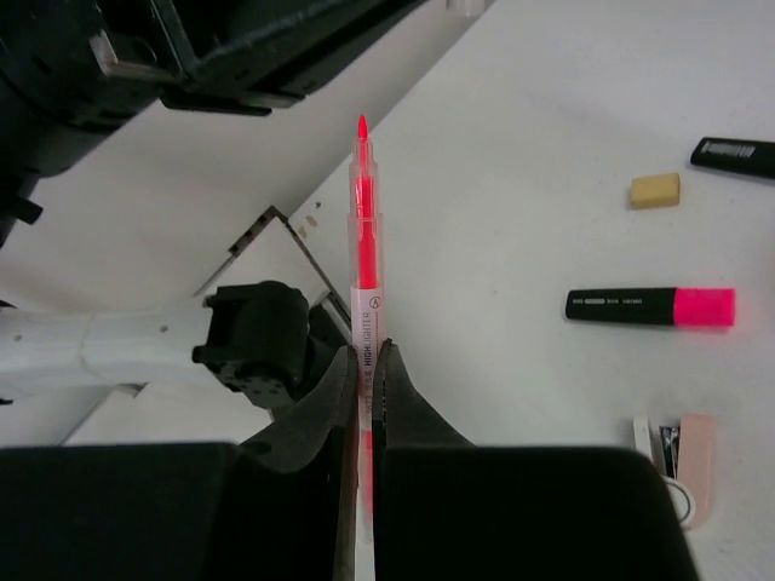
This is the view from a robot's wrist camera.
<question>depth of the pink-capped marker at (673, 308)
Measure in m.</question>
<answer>0.310 meters.</answer>
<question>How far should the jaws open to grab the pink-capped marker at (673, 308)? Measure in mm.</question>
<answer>Looks like 25 millimeters.</answer>
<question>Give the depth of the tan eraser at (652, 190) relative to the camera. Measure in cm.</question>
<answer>36.0 centimeters from the camera.</answer>
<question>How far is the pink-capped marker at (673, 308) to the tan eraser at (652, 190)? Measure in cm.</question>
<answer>The distance is about 10.2 centimeters.</answer>
